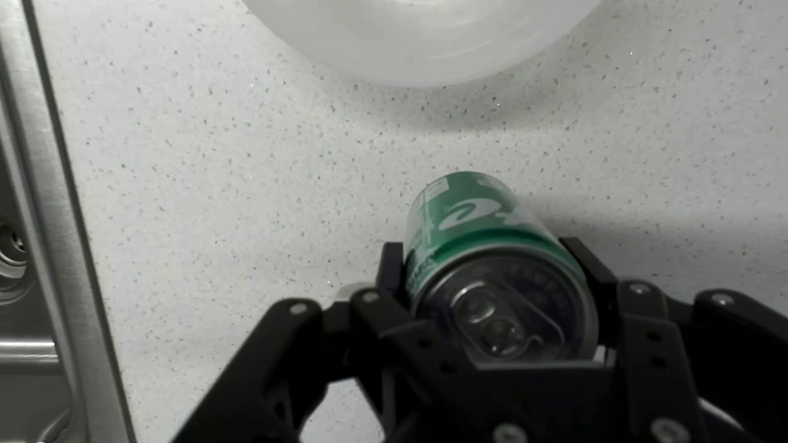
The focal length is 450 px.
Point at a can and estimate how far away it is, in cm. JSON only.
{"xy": [494, 274], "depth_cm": 13.4}
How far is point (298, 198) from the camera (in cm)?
30.7
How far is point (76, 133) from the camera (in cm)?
30.1
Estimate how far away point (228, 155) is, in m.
0.301
